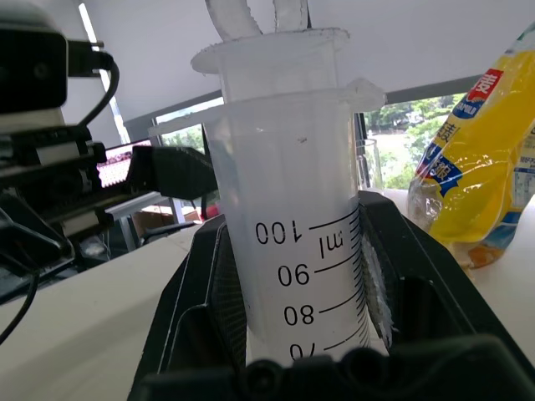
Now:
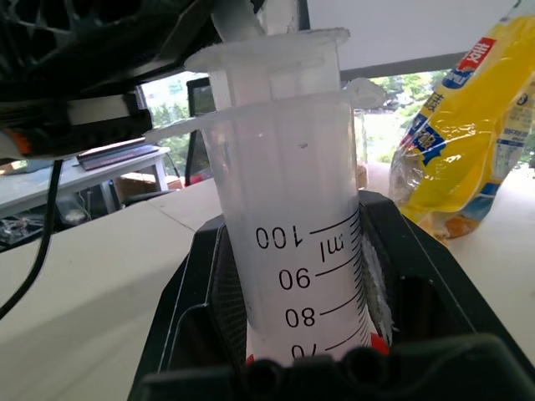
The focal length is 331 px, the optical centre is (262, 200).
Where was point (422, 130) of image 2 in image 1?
[437, 161]
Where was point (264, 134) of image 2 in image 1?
moved
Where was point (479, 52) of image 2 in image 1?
[487, 83]
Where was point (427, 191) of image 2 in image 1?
[447, 221]
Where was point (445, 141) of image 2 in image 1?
[461, 172]
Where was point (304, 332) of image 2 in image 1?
moved
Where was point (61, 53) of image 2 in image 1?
moved
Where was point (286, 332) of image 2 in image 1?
moved
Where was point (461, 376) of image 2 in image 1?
on the gripper
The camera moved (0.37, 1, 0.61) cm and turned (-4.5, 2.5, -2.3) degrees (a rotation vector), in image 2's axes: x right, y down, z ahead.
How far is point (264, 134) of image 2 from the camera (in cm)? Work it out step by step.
Same point in image 1: it moved, so can't triangulate
Depth by eye: about 6.7 cm
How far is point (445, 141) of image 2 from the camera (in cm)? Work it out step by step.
Same point in image 1: (461, 172)
Lens distortion: small
Corrected for the turn = (461, 172) rotated by (4.5, -2.5, 2.3) degrees = (445, 154)
Disparity in y = 154 - 141 = 13 px
Pixels from centre = 154 - 200 = -46 px
Depth = (focal length * move down - pixels from centre * move ahead) / disparity = (331 * 1 - (-46) * 0.61) / 13 = (331 - (-28.06)) / 13 = 359.06 / 13 = 27.6 cm
